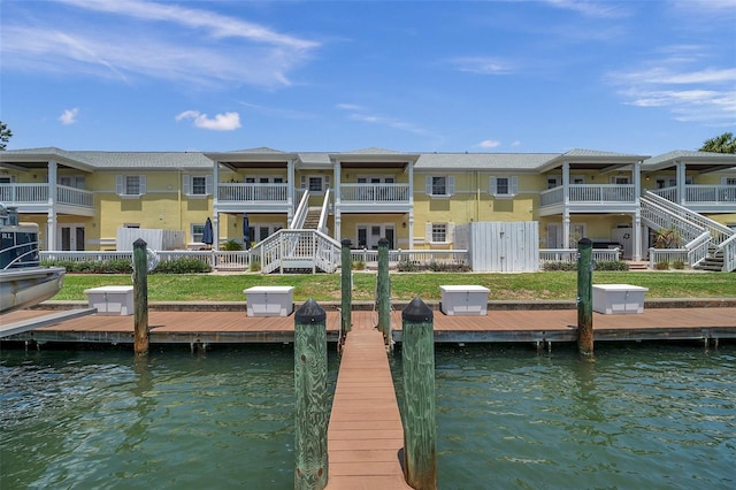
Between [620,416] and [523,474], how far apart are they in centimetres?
260

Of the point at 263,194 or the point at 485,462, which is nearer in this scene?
the point at 485,462

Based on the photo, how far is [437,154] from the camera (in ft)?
100

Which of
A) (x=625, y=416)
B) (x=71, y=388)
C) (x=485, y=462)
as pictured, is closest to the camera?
(x=485, y=462)

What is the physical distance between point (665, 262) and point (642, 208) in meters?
5.43

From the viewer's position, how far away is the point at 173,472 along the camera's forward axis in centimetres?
543

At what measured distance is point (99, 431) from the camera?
6484 millimetres

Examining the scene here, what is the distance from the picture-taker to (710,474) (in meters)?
5.29

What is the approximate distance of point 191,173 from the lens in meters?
27.0

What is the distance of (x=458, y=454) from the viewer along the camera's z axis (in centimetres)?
570

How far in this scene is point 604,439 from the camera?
6.16 meters

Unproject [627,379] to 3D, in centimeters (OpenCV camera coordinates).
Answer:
(498, 257, 848)

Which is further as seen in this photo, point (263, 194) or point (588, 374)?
point (263, 194)

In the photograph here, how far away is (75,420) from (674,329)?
1195cm

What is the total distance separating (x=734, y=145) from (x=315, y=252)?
3907 centimetres

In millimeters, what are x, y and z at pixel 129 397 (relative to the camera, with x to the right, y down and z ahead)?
(-4167, 2661, 7711)

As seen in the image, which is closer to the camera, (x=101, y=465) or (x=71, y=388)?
(x=101, y=465)

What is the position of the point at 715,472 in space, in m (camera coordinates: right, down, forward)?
(4.21, 2.75, 5.34)

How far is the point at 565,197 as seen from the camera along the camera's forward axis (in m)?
24.9

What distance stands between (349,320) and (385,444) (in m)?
5.29

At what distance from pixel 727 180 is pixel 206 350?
109ft

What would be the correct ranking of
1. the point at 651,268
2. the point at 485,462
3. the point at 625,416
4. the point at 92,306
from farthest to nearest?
the point at 651,268
the point at 92,306
the point at 625,416
the point at 485,462

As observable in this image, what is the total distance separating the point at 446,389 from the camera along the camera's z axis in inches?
317
